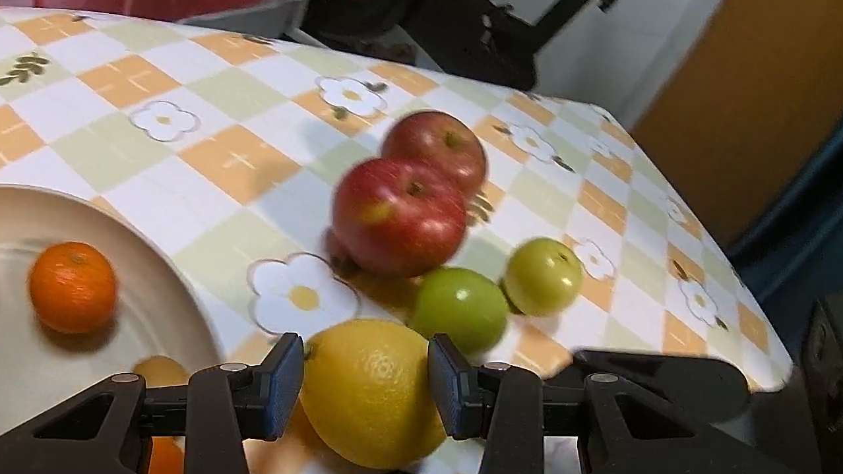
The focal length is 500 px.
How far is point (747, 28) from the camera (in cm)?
60.6
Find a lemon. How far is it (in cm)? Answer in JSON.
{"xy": [363, 395], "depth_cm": 14.7}
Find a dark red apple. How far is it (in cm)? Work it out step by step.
Pixel: (400, 219)
Endpoints: (331, 214), (466, 222)
Span in pixels = √((466 − 331)² + (222 − 214)²) = 135 px
Physical span ≈ 6.5 cm
Distance from the camera = focal length × physical span ÷ span in pixels = 500 × 6.5 ÷ 135 = 24.1 cm
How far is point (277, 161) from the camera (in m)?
0.296
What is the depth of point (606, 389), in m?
0.087
